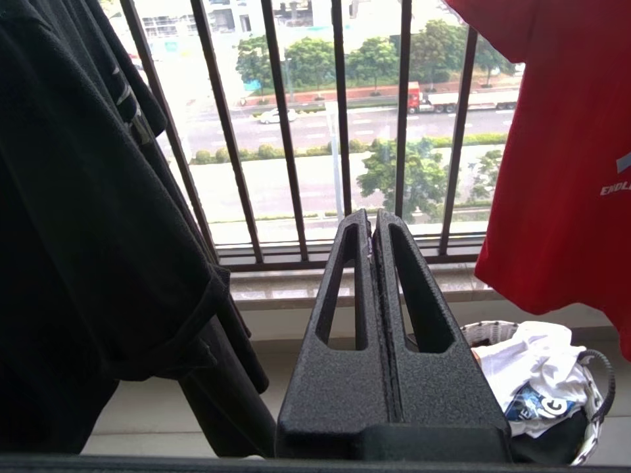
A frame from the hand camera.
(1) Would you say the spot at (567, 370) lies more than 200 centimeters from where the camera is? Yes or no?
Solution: no
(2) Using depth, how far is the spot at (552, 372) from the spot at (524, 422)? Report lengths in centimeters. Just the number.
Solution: 12.0
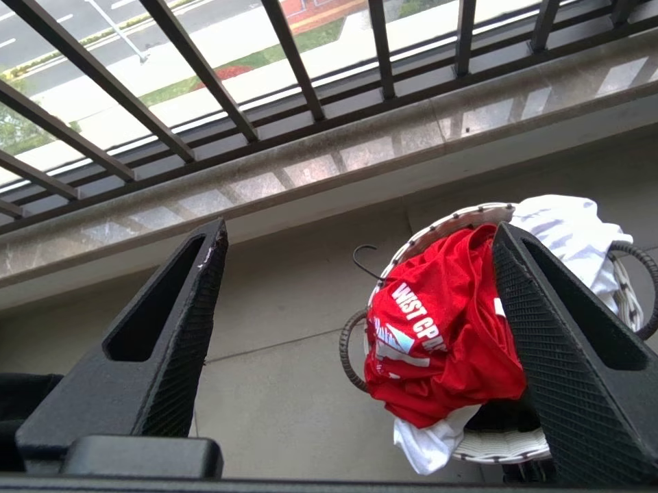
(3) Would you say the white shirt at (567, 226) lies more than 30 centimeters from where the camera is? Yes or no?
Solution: yes
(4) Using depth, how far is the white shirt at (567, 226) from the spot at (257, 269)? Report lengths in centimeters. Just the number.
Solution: 72.2
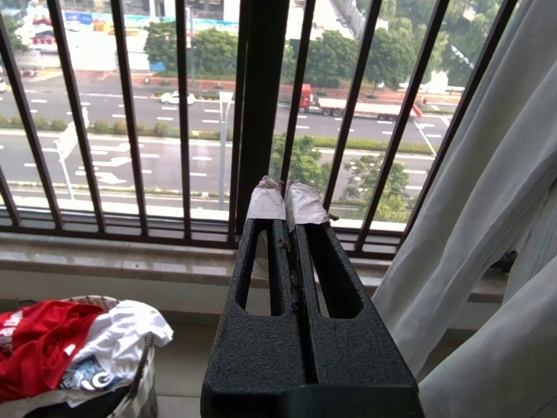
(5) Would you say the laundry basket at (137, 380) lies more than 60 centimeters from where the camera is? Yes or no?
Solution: yes
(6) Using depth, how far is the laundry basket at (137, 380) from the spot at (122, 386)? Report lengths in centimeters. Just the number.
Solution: 3.1
